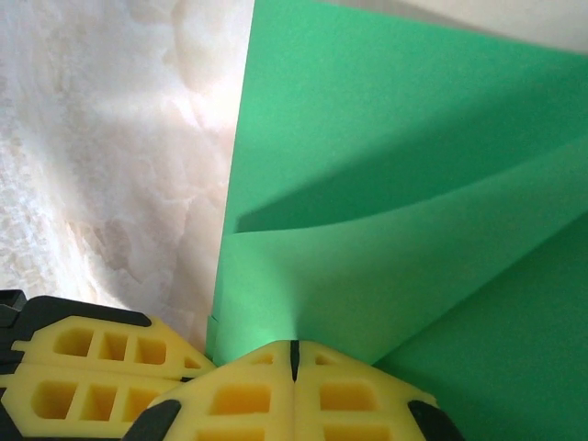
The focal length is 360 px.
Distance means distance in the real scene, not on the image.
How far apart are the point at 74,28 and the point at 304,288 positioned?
0.14 metres

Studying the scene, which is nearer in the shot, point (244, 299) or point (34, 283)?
point (244, 299)

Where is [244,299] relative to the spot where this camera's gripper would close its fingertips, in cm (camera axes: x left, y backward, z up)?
(1.5, -1.4, 1.3)

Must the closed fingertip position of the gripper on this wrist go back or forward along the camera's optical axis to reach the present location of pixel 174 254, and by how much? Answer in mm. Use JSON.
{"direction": "forward", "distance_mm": 40}

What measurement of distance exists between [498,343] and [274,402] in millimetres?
40

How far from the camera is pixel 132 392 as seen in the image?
0.358 ft

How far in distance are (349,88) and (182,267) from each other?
91mm

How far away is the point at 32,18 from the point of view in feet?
0.54

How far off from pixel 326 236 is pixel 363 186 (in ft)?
0.05

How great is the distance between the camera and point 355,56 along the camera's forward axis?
0.07 metres

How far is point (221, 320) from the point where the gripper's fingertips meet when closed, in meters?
0.04

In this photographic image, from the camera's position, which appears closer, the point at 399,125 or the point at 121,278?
the point at 399,125

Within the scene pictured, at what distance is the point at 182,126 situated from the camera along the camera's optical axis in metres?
0.11

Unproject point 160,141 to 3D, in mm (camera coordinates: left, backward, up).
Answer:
(44, -119, 27)

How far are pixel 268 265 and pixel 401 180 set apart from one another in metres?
0.04

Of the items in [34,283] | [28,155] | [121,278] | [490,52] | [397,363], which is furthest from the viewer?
[34,283]

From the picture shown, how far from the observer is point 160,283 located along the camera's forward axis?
0.15 metres

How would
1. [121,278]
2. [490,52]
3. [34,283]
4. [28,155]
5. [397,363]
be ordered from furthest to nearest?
[34,283] > [28,155] > [121,278] > [397,363] > [490,52]

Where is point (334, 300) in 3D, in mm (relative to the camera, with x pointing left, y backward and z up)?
(-9, -82, -17)

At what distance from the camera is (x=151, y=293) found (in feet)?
0.51

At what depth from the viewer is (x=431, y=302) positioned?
2.61 inches

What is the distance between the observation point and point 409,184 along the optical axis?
64 millimetres

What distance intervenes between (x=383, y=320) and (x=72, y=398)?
0.09m

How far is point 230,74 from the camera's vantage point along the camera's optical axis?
9.0 cm

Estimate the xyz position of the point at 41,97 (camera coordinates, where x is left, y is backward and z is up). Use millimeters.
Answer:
(129, -183, 65)

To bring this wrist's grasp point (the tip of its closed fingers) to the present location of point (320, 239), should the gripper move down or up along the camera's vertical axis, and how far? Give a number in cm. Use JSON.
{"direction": "up", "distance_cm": 3.2}

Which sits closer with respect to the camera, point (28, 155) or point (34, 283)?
point (28, 155)
